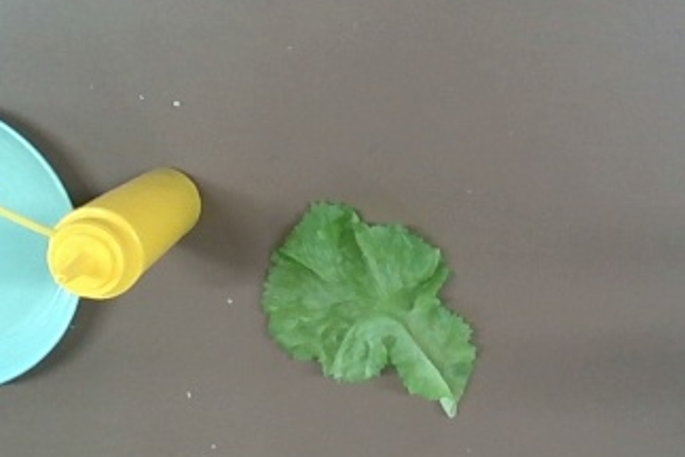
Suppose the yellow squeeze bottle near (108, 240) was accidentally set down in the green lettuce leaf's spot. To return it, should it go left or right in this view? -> left
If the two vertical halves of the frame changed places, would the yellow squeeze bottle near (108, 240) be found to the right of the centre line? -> yes
